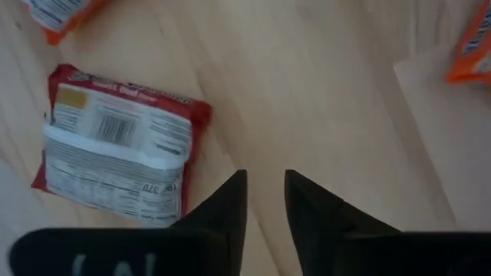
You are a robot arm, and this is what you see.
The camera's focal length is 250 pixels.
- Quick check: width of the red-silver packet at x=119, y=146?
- 4.7 in
